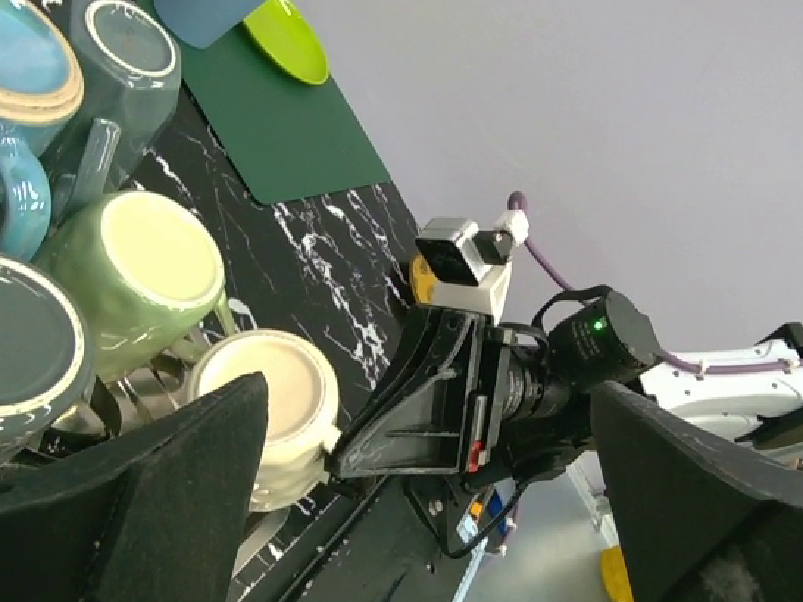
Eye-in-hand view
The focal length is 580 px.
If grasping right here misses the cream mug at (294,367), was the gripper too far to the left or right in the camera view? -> right
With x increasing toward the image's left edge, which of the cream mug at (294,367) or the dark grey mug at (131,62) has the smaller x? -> the cream mug
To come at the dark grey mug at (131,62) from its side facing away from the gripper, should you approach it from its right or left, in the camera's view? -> left
